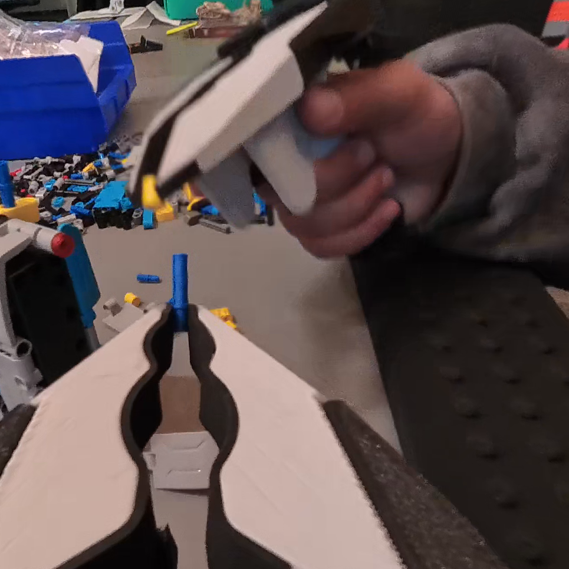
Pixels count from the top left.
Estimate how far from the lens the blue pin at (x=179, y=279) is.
13.6 cm
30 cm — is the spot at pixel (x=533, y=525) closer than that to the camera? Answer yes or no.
yes
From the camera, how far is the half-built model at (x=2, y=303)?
14.2 cm
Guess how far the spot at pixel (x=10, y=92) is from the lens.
48.2 cm
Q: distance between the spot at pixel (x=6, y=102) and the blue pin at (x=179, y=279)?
48.0 cm
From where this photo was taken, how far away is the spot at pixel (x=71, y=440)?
7.6 cm
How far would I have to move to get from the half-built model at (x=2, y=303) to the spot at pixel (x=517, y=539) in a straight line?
19.3 cm
